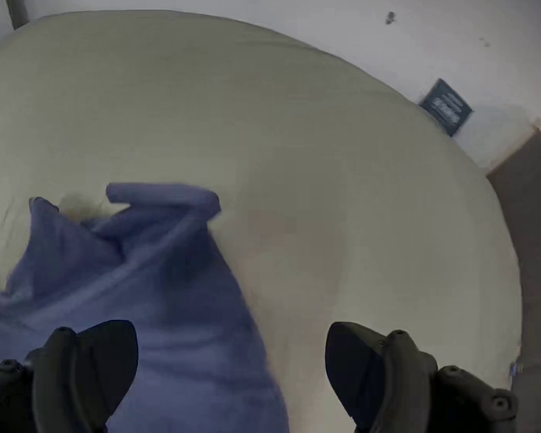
is the point at (316, 77) closer than 700 millimeters to the camera
True or false? -> True.
is the point at (244, 304) closer than 100 millimeters to the camera
True or false? -> False.
is the point at (282, 377) closer than 340 millimeters to the camera
True or false? -> True.
is the point at (243, 216) closer than 300 millimeters to the camera
True or false? -> True.
is the point at (294, 152) closer than 430 millimeters to the camera
True or false? -> True.
is the point at (325, 390) closer than 70 millimeters to the camera
True or false? -> False.
Can you tell how far the point at (103, 210) is from the camera? Measure in mm. -> 166
